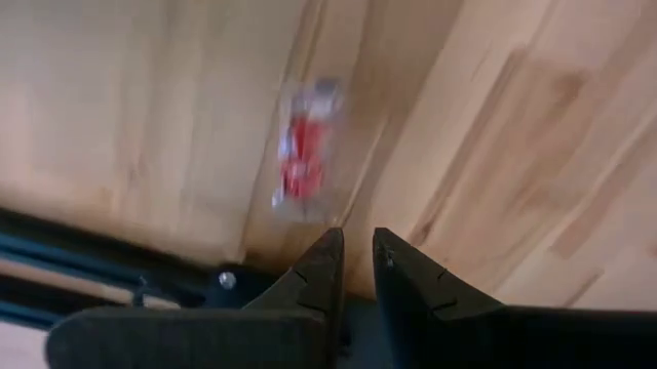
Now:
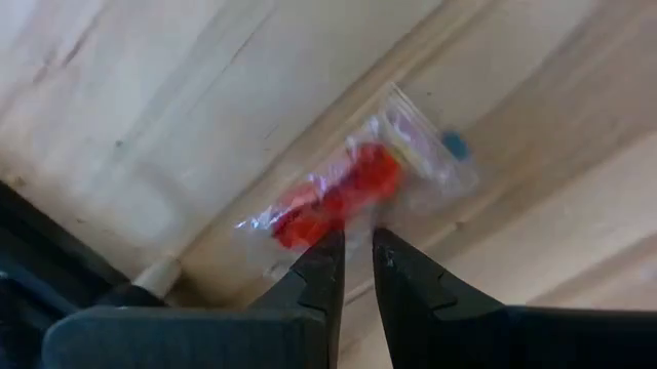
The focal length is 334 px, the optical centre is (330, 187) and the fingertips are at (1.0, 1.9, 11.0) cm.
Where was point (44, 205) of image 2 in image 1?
[161, 247]
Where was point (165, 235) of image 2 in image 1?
[226, 232]
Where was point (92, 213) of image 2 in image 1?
[185, 239]
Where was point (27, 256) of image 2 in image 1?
[167, 275]
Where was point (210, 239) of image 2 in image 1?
[253, 219]
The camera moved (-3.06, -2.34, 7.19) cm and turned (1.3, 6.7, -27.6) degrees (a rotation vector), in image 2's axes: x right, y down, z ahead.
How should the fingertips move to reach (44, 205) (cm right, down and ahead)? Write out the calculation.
In image 1: (161, 247)
Lens distortion: small
Corrected for the turn = (161, 247) rotated by (-1.3, -6.7, 27.6) degrees = (98, 158)
Parallax in x = 98 - 44 = 54 px
Pixels from centre = 98 - 330 = -232 px
Depth = (focal length × move right - pixels from centre × move ahead) / parallax = (334 × (-3.06) - (-232) × 7.19) / 54 = (-1022.04 - (-1668.08)) / 54 = 646.04 / 54 = 12.0 cm
Right of the camera = (x - centre x) × depth / focal length = (44 - 330) × 12.0 / 334 = -10.3 cm
Down from the camera = (y - centre y) × depth / focal length = (205 - 187) × 12.0 / 334 = 0.6 cm
From the fingertips = (right, down, depth) - fingertips = (-10.3, 0.6, 12.0) - (1.0, 1.9, 11.0) = (-11.3, -1.3, 1.0) cm
Would the fingertips close on that exact spot? no
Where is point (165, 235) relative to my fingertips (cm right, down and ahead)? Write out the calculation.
In image 1: (226, 232)
Lens distortion: small
Corrected for the turn = (226, 232) rotated by (-1.3, -6.7, 27.6) degrees = (171, 176)
Parallax in y = 176 - 235 = -59 px
Pixels from centre = 176 - 187 = -11 px
Depth = (focal length × move down - pixels from centre × move ahead) / parallax = (334 × (-2.34) - (-11) × 7.19) / (-59) = (-781.56 - (-79.09)) / (-59) = -702.47 / (-59) = 11.9 cm
Right of the camera = (x - centre x) × depth / focal length = (165 - 330) × 11.9 / 334 = -5.9 cm
Down from the camera = (y - centre y) × depth / focal length = (235 - 187) × 11.9 / 334 = 1.7 cm
From the fingertips = (right, down, depth) - fingertips = (-5.9, 1.7, 11.9) - (1.0, 1.9, 11.0) = (-6.9, -0.2, 0.9) cm
Would the fingertips close on that exact spot? no
